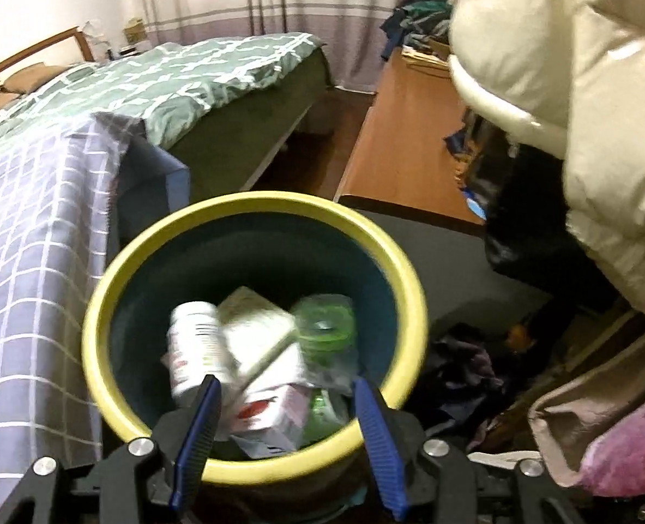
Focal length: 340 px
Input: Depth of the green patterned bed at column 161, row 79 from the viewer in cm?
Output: 110.5 centimetres
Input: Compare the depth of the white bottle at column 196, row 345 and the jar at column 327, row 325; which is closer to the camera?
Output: the white bottle
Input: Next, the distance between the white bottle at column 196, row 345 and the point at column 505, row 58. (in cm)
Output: 31.0 centimetres
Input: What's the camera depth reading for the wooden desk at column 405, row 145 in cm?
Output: 64.8 centimetres
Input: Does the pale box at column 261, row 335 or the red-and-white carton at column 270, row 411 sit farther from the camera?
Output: the pale box
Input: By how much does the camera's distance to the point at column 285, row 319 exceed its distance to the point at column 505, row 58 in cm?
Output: 15.0 centimetres
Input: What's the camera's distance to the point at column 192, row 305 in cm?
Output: 27.1 centimetres
